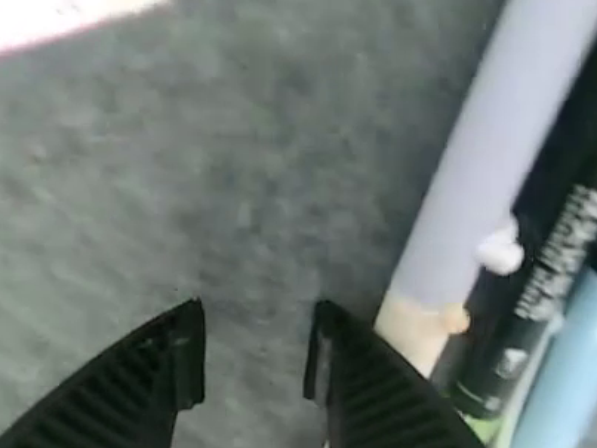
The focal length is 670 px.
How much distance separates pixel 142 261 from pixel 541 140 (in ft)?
0.23

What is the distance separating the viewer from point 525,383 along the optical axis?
4.53 inches

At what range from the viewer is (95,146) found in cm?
10.8

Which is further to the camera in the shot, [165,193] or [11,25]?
[165,193]

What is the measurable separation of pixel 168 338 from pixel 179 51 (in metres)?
0.05

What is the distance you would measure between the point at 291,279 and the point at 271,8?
0.155 ft

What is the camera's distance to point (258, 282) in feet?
0.40

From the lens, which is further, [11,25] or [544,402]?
[544,402]

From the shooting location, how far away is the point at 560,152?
0.10m

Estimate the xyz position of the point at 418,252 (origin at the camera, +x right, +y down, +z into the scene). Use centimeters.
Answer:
(1.9, 0.5, 10.8)

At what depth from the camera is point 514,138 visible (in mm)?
96

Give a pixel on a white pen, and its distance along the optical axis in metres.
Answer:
(516, 144), 0.097 metres

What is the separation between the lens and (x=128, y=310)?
123mm

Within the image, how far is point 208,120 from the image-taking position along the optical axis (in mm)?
107

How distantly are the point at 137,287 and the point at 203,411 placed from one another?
3.1 centimetres

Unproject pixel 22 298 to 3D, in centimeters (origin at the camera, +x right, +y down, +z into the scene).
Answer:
(-5.1, 1.4, 12.2)

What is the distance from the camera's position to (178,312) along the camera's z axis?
118 mm
